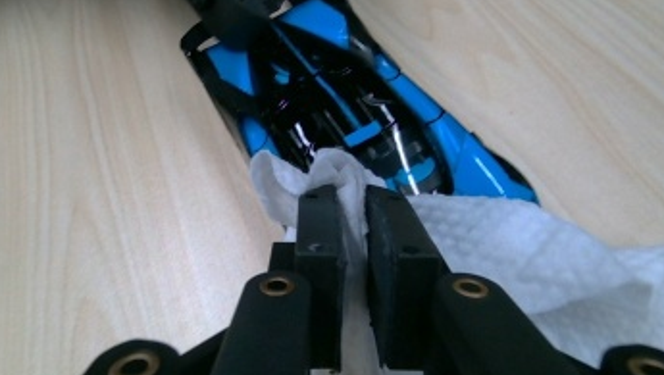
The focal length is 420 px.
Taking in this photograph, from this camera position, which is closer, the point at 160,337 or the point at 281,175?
the point at 281,175

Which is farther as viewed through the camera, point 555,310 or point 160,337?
point 160,337

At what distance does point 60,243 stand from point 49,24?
14.7 cm

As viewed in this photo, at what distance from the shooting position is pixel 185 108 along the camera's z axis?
0.599 feet

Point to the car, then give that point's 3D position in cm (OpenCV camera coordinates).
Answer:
(333, 83), at (0.0, -3.6, 14.6)

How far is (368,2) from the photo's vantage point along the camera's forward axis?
21.0cm

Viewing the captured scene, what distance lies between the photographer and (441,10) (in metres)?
0.202

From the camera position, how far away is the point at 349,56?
0.149m

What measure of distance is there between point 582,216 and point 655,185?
2.8cm

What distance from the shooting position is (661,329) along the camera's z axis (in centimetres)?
9.6

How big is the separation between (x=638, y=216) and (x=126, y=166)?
187mm

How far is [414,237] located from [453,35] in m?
0.147

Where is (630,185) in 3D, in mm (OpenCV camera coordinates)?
(101, -1, 147)

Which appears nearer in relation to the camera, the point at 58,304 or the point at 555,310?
the point at 555,310

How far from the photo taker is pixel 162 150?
0.171 meters

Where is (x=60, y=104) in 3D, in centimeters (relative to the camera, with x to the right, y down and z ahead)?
(-12.9, -3.9, 19.0)

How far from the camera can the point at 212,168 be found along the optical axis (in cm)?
16.4

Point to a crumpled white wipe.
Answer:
[518, 237]

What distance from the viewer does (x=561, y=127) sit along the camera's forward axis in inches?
6.35
